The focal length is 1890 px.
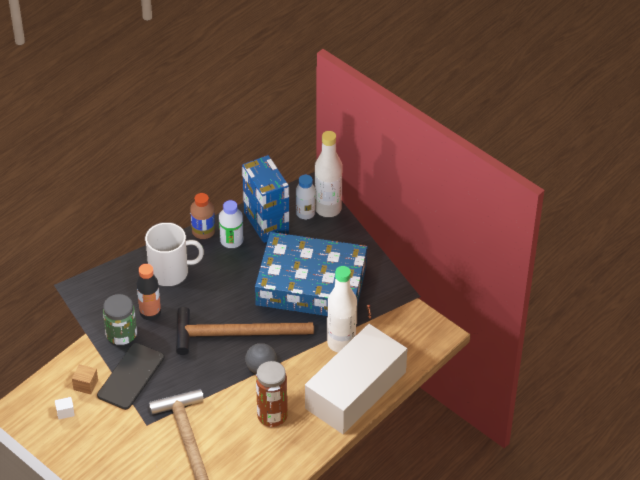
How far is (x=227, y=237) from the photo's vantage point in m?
4.16

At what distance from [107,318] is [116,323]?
2.2 cm

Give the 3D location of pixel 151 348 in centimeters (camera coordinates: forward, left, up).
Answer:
(399.5, 35.6, -22.9)

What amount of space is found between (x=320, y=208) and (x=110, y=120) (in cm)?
123.6

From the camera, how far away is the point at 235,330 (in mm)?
4009

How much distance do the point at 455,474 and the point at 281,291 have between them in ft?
2.55

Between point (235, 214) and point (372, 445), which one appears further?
point (372, 445)

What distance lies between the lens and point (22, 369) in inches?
185.72

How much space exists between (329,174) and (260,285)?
30.4 cm

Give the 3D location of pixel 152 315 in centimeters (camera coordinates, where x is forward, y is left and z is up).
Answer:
(404.3, 35.8, -16.2)

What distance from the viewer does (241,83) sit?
539.3 centimetres

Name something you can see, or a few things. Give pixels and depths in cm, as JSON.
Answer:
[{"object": "bottle", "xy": [148, 293], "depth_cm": 398.6}, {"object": "phone", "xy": [130, 376], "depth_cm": 394.4}]

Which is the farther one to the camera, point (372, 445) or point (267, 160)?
point (372, 445)

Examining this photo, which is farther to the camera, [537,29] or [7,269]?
[537,29]

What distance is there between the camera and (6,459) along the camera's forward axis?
345.3 cm

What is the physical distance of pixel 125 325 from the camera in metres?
3.96

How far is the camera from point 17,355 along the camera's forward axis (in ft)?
15.57

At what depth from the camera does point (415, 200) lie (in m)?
4.22
